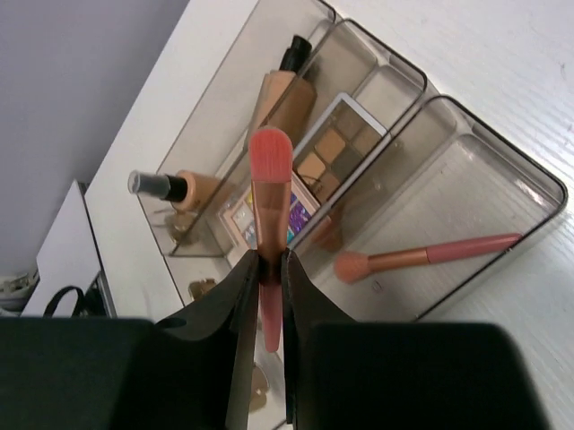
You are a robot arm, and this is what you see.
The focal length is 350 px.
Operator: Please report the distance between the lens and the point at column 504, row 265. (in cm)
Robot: 20
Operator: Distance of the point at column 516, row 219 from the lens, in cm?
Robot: 20
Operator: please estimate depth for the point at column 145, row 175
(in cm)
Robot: 28
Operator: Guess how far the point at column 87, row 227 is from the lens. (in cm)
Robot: 55
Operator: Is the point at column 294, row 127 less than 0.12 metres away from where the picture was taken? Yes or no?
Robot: No.
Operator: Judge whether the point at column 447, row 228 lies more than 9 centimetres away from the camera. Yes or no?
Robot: Yes.
